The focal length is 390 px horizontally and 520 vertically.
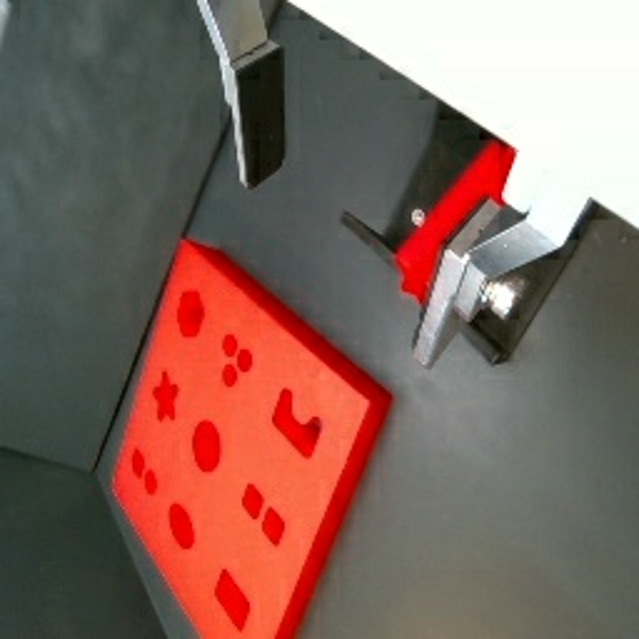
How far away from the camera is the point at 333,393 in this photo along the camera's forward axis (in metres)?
0.29

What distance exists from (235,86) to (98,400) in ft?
1.52

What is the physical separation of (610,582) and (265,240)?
336 mm

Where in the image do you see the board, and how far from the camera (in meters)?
[238,453], 0.341 meters

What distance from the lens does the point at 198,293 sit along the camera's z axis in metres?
0.39

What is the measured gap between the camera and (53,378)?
0.48 m

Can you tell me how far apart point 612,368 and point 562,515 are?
79mm

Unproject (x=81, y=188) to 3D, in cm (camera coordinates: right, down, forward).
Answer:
(-24.9, -10.9, 41.9)

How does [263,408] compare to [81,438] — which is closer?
[263,408]

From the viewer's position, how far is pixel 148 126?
0.41 metres

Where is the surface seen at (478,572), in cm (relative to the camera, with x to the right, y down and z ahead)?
(12.1, 13.8, 28.3)

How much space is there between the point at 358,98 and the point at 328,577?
32.2cm

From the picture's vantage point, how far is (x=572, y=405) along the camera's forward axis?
257 millimetres

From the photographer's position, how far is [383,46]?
0.08m

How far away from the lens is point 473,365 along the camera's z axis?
29.1cm

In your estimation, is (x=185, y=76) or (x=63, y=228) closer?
(x=185, y=76)

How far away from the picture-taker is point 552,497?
0.26 meters

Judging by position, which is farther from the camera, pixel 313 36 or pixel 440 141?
pixel 313 36
